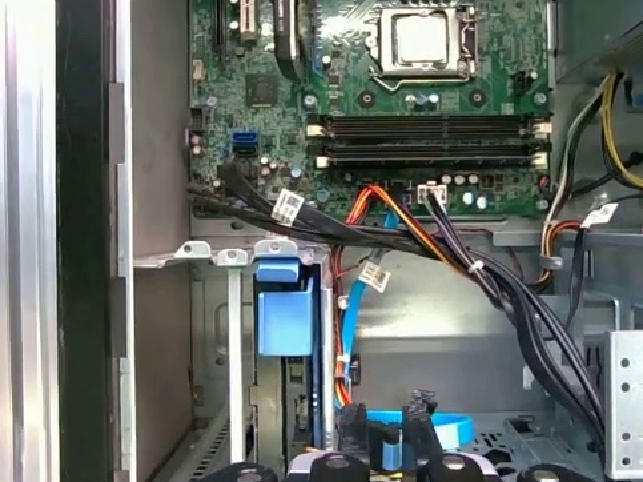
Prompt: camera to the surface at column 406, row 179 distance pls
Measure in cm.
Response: About 34.8 cm

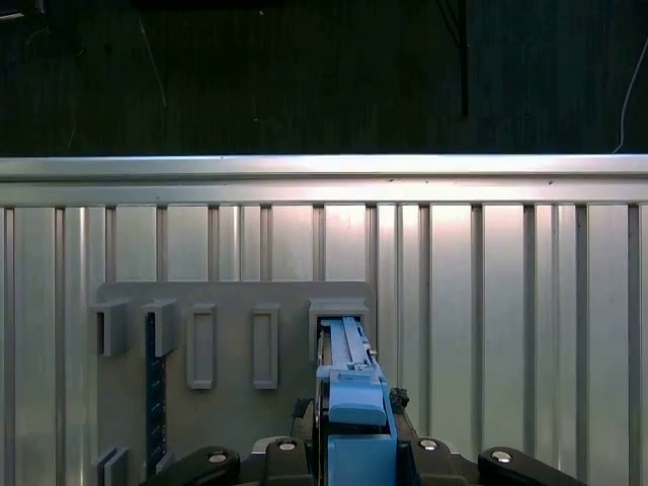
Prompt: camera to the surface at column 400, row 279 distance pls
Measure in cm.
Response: About 30.1 cm

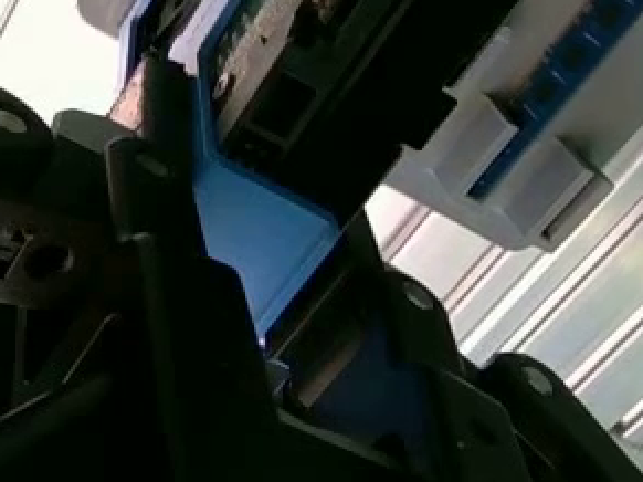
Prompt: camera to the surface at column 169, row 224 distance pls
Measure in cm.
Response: About 10.0 cm

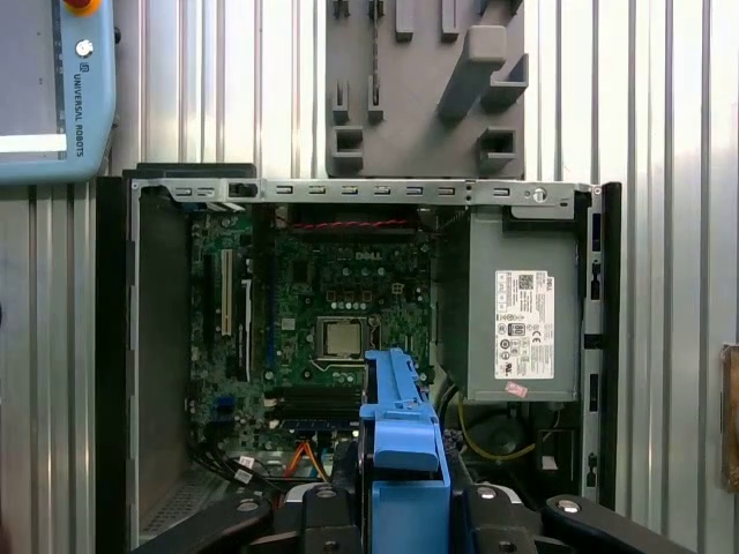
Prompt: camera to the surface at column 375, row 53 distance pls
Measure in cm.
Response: About 46.2 cm

